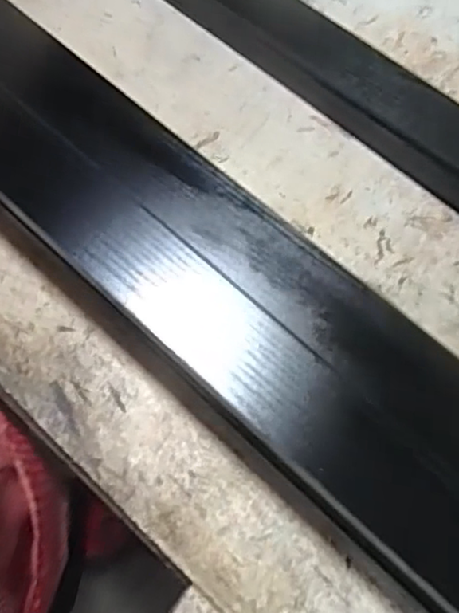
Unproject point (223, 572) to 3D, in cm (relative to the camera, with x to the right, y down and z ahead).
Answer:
(-0.3, 16.6, 44.0)

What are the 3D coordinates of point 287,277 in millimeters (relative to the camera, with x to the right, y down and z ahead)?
(37, -21, 388)

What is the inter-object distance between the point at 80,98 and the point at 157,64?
5.73 inches

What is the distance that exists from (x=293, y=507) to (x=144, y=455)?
108mm

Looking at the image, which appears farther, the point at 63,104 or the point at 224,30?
the point at 224,30

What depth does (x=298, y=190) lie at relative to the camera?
0.511m

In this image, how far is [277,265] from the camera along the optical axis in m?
0.390

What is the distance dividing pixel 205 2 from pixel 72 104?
190mm

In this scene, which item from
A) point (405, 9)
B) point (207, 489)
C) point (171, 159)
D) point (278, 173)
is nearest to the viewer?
point (171, 159)

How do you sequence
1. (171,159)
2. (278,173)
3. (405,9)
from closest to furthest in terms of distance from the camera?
(171,159), (278,173), (405,9)

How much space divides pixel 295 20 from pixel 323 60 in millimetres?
50

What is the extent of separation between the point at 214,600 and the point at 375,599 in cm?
10.4

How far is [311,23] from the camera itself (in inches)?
19.77

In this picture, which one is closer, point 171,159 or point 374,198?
point 171,159

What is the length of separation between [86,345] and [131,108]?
17.9cm

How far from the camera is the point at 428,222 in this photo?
0.513 meters

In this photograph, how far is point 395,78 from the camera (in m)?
0.487

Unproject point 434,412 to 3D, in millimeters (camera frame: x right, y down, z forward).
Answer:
(118, 57, 368)

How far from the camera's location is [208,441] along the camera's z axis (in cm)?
45.9

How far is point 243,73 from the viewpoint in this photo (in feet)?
1.787

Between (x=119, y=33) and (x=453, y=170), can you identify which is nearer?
(x=453, y=170)

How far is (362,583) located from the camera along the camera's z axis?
1.451ft

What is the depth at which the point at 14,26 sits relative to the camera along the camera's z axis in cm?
43.0
